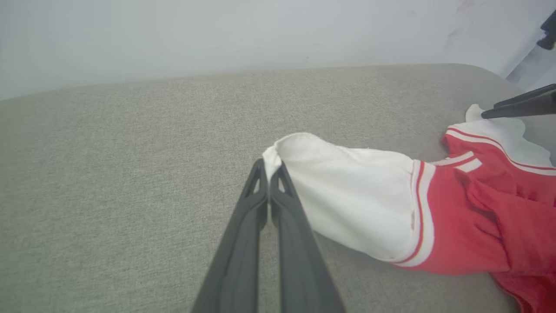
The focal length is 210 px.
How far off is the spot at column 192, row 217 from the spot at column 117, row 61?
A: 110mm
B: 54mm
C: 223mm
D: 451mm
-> D
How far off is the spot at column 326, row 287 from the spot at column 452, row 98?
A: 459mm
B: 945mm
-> A
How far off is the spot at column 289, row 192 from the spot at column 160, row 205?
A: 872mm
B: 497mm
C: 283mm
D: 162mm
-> D
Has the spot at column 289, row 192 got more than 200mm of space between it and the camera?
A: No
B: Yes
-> A
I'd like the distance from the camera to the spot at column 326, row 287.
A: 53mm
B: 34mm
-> A
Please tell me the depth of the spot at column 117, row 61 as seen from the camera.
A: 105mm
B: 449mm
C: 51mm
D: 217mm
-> B
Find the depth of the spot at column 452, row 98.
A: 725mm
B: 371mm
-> B
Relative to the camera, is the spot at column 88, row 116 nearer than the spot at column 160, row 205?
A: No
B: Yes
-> A
